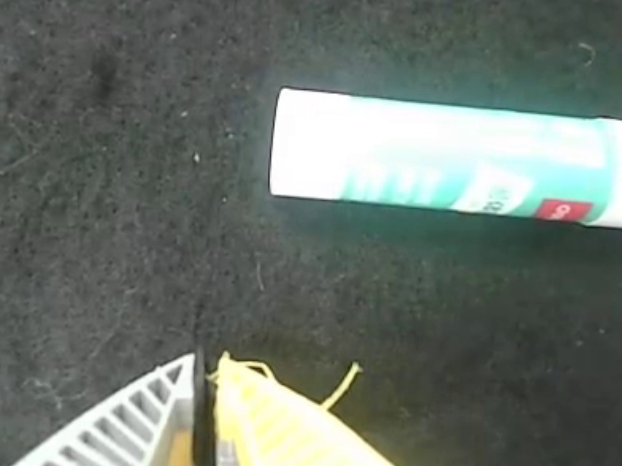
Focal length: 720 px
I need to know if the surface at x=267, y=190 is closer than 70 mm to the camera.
No.

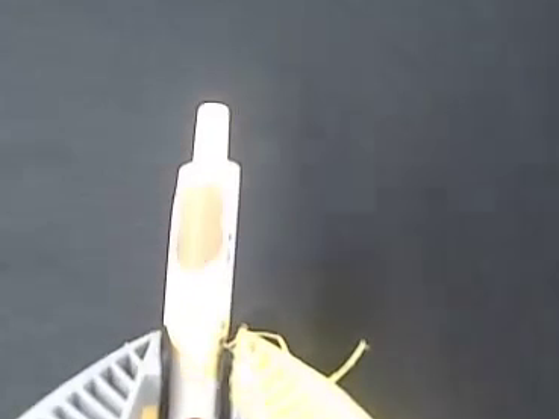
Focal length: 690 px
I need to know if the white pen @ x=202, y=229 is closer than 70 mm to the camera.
No.

